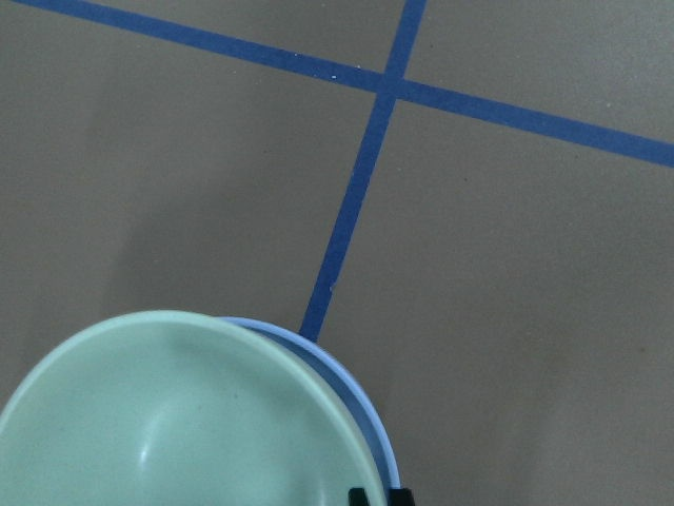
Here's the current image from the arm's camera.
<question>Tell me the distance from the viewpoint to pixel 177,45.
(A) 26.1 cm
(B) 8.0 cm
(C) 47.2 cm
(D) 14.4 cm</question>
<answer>(A) 26.1 cm</answer>
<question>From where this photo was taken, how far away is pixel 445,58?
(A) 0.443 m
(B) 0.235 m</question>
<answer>(B) 0.235 m</answer>
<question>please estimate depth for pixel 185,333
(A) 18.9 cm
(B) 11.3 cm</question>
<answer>(A) 18.9 cm</answer>
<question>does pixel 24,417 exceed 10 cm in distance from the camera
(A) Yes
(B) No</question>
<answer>(A) Yes</answer>
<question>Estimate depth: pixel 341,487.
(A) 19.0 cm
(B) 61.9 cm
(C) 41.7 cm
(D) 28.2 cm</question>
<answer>(A) 19.0 cm</answer>
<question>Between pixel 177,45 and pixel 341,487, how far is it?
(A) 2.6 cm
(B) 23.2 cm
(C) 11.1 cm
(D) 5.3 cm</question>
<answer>(B) 23.2 cm</answer>
